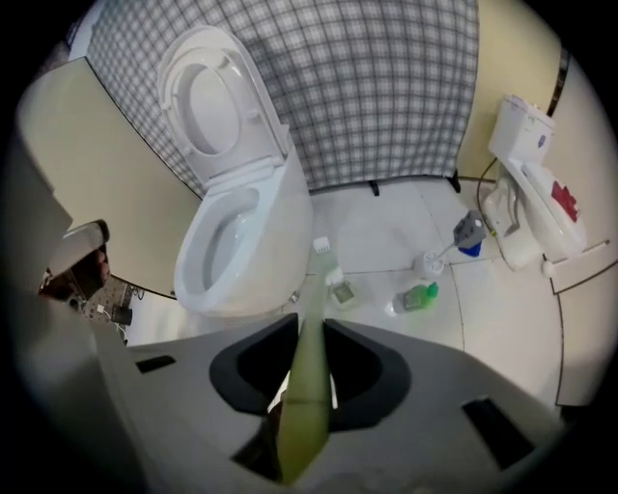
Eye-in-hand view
Operator: Find a toilet. Give the pixel, then the depth in cm. Not visible? Then just say "none".
Robot: (291, 223), 46.5 centimeters
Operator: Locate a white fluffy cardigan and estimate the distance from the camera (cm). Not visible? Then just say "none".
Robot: none
